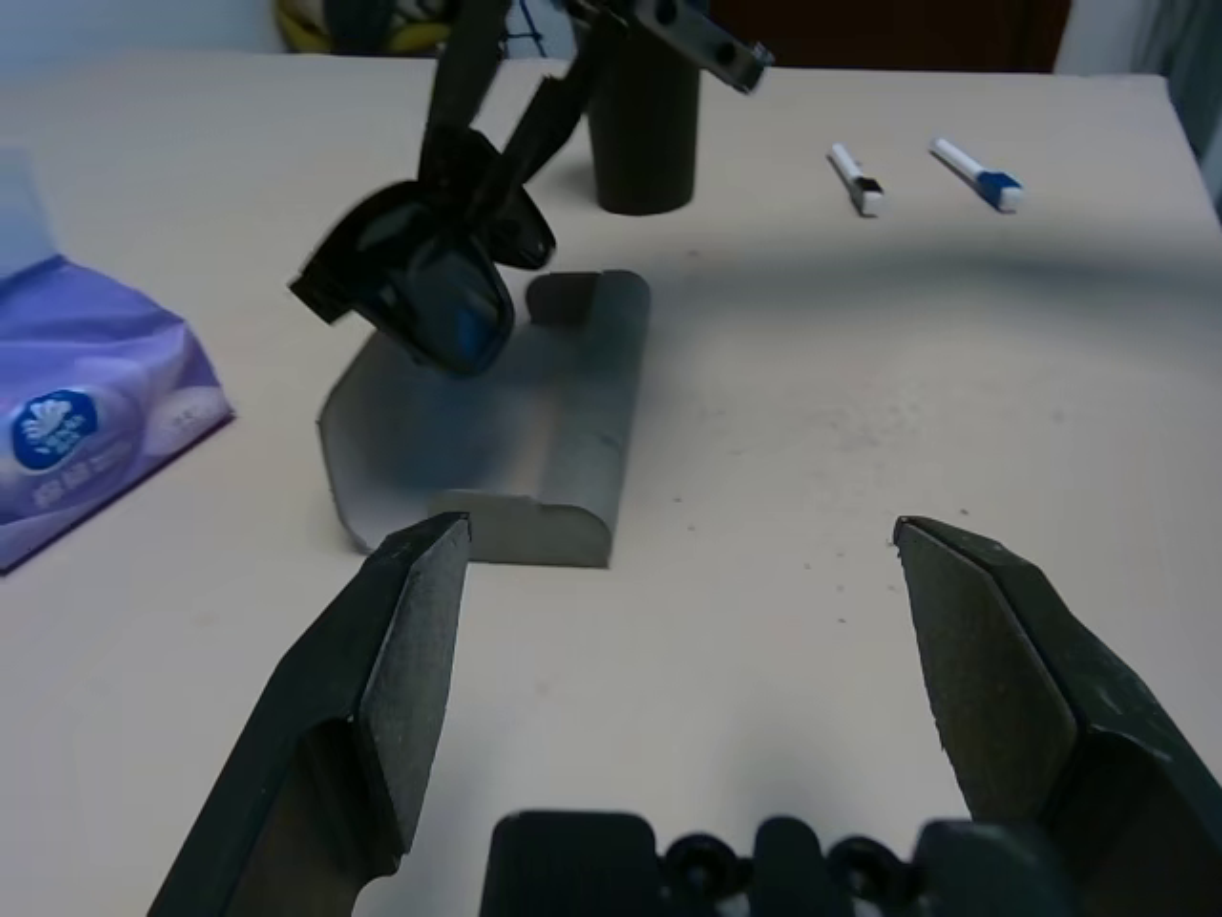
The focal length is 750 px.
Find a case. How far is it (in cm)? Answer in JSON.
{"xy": [487, 449], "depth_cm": 27.0}
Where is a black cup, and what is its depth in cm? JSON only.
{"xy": [638, 134], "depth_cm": 40.6}
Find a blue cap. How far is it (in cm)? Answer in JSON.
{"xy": [1001, 191], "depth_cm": 40.4}
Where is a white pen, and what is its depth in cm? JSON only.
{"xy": [854, 176], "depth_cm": 44.1}
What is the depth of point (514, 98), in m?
0.67
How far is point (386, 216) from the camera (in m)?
0.20
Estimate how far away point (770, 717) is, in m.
0.18
